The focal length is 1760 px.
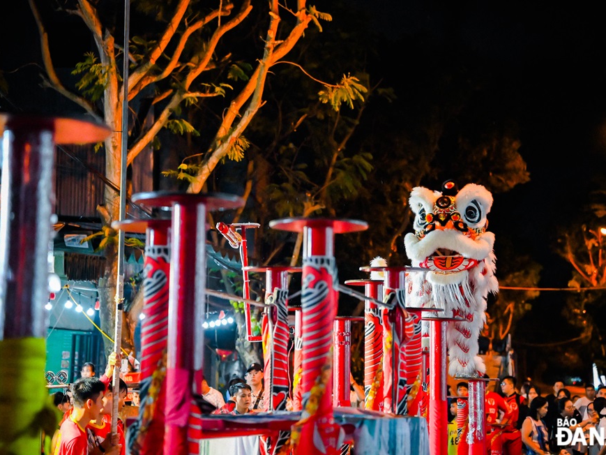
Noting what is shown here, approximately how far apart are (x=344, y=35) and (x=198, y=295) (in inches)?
957

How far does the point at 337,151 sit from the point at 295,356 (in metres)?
18.9

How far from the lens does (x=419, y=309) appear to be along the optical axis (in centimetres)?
1369

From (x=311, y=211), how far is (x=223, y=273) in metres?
2.44

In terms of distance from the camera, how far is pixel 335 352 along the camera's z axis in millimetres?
17623

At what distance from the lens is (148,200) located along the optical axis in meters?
8.51

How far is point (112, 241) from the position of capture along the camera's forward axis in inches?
869

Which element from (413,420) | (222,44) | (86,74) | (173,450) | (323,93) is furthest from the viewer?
(222,44)

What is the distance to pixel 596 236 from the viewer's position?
49.4 m

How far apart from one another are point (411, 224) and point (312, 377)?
33.1 metres

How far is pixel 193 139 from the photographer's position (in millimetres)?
37707

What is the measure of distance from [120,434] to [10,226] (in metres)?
7.83

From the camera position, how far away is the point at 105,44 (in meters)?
22.2

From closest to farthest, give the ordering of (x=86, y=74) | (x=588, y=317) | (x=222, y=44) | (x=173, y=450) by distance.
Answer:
(x=173, y=450) → (x=86, y=74) → (x=222, y=44) → (x=588, y=317)

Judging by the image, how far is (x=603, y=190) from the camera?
149 feet

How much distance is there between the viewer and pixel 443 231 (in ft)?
64.9

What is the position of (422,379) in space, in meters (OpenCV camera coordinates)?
(1.13, 1.45, 16.69)

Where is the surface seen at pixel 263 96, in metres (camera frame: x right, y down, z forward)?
(-0.80, -2.63, 35.44)

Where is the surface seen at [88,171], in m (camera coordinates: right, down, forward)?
(-3.78, -0.99, 31.03)

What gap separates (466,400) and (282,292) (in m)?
8.48

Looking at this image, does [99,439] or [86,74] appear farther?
[86,74]

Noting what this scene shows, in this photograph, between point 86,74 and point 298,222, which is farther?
point 86,74
